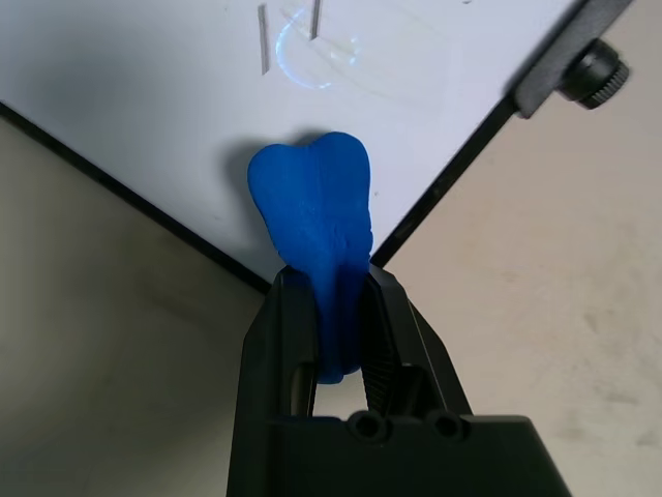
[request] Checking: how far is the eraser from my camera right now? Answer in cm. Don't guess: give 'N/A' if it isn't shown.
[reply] ~11.6 cm
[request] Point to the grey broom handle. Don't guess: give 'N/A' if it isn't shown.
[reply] N/A
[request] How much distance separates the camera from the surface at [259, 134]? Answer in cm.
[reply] ~13.6 cm
